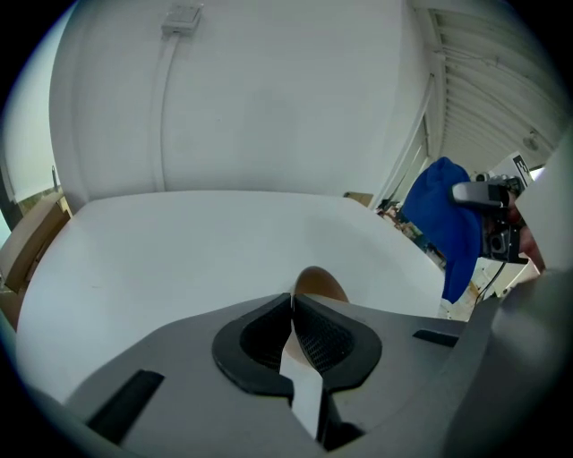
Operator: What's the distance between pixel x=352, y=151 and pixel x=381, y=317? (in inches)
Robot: Best guess: 35.9 inches.
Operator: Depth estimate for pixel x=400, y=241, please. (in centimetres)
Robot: The depth is 48.6 centimetres.
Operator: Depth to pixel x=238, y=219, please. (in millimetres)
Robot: Roughly 322 millimetres from the viewpoint.
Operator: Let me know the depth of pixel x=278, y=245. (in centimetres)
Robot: Around 29.3 centimetres.
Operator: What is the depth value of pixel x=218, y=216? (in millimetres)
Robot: 309 millimetres from the camera.
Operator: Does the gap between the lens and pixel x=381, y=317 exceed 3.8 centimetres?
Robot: Yes
